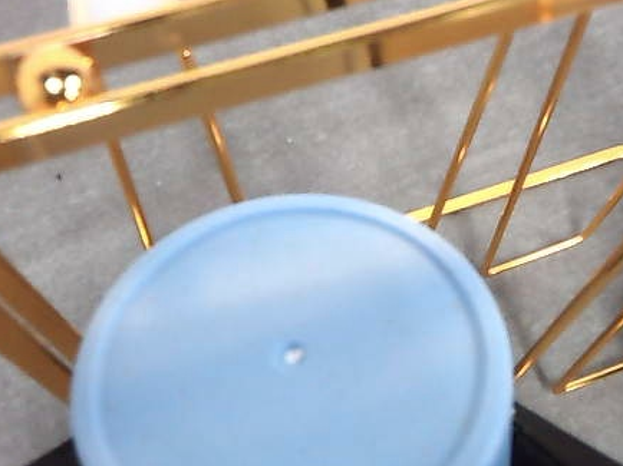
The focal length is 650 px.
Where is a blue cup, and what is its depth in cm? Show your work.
Pixel: (293, 386)
Edges: (72, 412), (510, 412)
Size in the image = 510 − 72 = 438 px
Actual size ≈ 5.5 cm
Distance from the camera = focal length × actual size ÷ size in the image = 650 × 5.5 ÷ 438 = 8.2 cm
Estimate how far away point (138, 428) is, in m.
0.081
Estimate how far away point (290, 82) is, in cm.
8.0
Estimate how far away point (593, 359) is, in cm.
24.0
